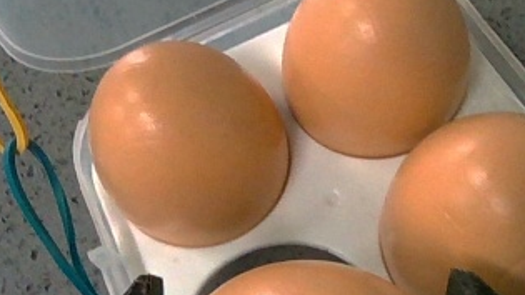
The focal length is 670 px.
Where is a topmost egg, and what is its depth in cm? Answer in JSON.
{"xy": [377, 52], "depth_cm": 13.4}
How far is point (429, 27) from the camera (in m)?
0.136
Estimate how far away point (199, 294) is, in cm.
14.1
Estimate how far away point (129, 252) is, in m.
0.145
